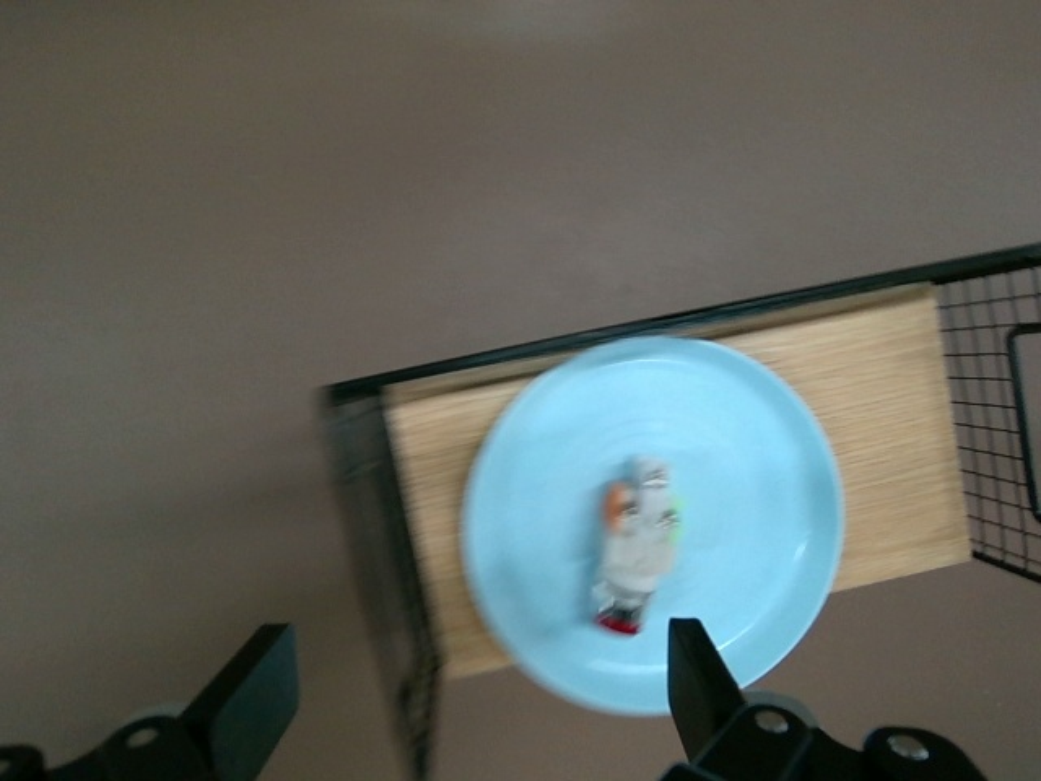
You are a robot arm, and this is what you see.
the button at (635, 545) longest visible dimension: 91 mm.
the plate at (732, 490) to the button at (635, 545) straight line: 57 mm.
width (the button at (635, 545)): 39 mm.
